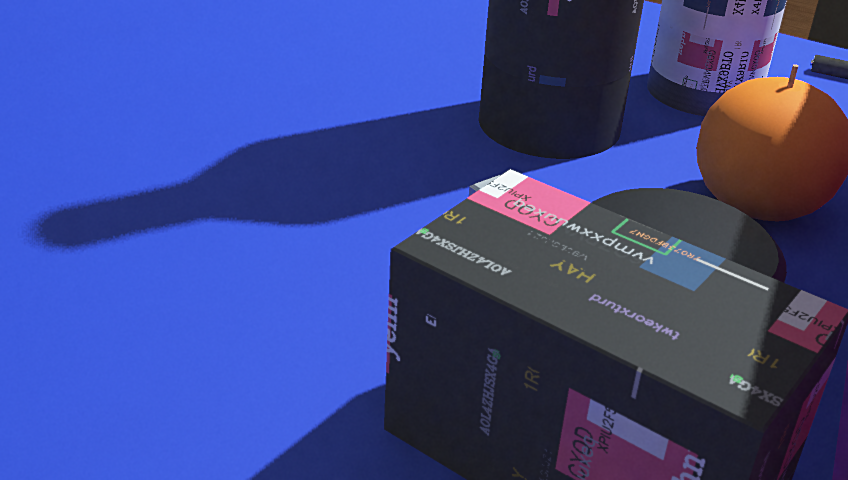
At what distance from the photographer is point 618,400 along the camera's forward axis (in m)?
0.28

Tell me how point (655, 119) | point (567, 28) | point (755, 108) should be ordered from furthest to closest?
point (655, 119)
point (567, 28)
point (755, 108)

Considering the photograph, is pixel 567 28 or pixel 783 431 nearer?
pixel 783 431

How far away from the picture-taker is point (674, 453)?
10.84 inches

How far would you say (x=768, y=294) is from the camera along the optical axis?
301 mm

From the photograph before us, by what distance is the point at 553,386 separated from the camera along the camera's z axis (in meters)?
0.29

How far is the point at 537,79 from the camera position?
19.61 inches

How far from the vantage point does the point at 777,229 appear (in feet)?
1.56

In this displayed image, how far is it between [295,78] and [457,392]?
307 mm

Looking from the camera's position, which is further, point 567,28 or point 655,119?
point 655,119

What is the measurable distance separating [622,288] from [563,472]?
0.189 ft

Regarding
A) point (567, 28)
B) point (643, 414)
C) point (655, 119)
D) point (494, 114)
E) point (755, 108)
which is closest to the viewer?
point (643, 414)

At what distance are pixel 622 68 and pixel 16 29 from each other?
0.36 metres

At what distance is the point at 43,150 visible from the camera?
50.2 cm

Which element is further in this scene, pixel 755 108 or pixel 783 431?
pixel 755 108

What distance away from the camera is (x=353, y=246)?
447 millimetres

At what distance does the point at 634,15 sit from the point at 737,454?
283 millimetres

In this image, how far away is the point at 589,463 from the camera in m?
0.30

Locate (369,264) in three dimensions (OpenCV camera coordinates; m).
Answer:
(-0.023, 0.010, 0.436)

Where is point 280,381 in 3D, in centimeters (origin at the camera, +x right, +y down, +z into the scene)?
(-5.2, 5.1, 37.3)

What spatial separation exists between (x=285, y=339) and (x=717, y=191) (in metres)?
0.21

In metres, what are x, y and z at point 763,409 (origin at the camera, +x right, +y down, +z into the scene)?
(0.086, 0.043, 0.260)

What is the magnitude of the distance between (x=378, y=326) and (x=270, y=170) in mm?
129
